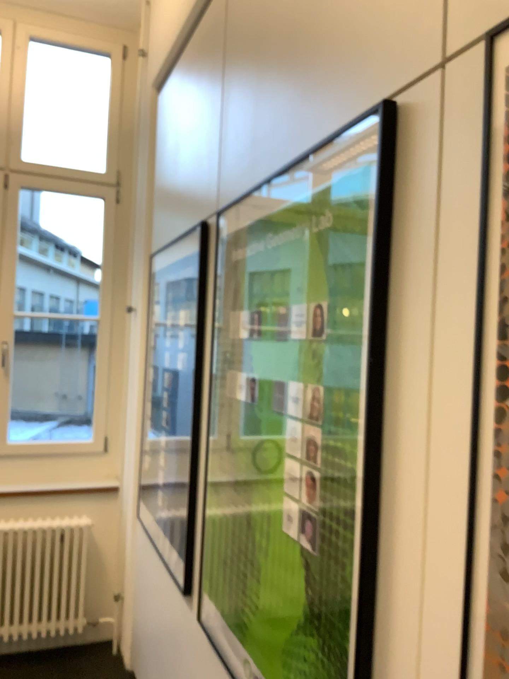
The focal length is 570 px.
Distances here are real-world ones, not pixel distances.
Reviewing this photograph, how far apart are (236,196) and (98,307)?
207cm

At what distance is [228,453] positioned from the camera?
1619mm

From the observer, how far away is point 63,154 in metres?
4.92

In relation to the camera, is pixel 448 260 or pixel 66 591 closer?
pixel 448 260

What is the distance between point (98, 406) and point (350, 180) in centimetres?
279

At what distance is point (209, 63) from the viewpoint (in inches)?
82.4

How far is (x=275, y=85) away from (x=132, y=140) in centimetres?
192

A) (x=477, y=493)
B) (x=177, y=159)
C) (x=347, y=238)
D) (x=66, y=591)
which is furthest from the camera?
(x=66, y=591)

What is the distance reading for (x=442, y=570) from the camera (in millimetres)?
816

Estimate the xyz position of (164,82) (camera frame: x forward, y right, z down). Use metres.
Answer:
(2.56, -0.40, -1.12)

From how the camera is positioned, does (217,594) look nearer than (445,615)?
No

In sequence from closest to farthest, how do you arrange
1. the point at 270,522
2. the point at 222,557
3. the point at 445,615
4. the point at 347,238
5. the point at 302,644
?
the point at 445,615 < the point at 347,238 < the point at 302,644 < the point at 270,522 < the point at 222,557

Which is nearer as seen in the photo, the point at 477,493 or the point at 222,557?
the point at 477,493

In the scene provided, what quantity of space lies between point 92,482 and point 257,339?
222 cm

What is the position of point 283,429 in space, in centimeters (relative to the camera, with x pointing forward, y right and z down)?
(128, 7, 22)

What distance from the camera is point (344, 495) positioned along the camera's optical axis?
1.04 m

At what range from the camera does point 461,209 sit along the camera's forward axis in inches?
32.6

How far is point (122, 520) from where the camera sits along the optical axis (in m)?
3.08

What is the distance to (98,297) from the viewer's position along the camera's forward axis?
3.57m

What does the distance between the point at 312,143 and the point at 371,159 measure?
0.88 feet

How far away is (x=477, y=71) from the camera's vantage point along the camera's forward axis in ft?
2.64

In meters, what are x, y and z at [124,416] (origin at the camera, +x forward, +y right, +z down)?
(2.98, -0.67, 0.44)

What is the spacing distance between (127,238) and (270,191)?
6.31 feet
